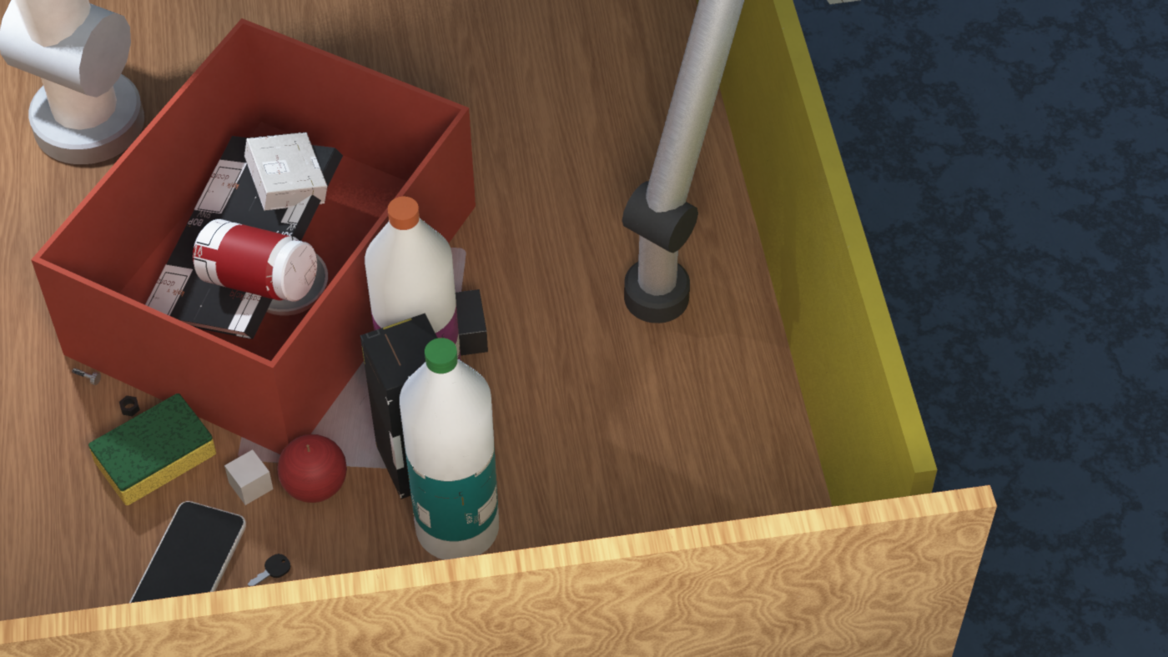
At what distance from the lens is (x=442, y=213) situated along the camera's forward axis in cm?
236.7

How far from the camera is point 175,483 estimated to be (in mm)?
2226

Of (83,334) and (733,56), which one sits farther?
(733,56)

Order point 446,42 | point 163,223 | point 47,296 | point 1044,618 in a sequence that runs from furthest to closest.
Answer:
point 1044,618, point 446,42, point 163,223, point 47,296

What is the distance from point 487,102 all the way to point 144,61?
0.43 meters

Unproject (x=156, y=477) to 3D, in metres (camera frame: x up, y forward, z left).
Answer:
(-0.157, 2.205, 0.451)

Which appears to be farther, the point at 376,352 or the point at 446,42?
the point at 446,42

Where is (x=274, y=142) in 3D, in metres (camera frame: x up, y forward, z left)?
(0.207, 2.327, 0.345)

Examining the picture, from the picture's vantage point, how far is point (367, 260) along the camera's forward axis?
6.898ft

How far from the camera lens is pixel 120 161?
227.1 centimetres

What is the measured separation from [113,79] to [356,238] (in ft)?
1.12

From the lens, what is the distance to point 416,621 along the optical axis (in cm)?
166.2

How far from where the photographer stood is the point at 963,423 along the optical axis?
3331mm

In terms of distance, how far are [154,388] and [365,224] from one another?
0.32 meters

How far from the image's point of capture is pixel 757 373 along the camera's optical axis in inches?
91.02

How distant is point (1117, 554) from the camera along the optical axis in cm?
318.8

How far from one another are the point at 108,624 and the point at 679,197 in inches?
33.71
